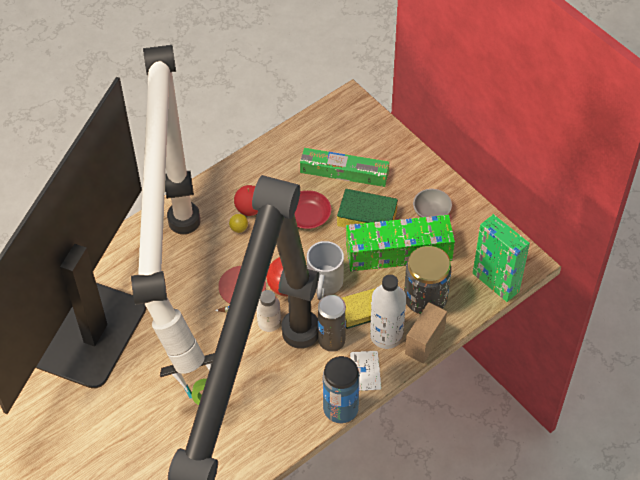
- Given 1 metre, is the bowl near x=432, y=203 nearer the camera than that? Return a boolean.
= false
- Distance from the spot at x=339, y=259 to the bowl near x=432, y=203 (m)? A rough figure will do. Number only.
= 0.3
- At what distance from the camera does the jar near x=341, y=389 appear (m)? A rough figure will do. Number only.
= 2.4
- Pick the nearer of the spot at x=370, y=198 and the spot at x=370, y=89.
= spot at x=370, y=198
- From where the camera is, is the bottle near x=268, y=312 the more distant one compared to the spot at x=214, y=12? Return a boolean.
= false
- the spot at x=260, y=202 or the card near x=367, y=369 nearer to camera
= spot at x=260, y=202
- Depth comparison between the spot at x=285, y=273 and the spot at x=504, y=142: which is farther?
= spot at x=504, y=142
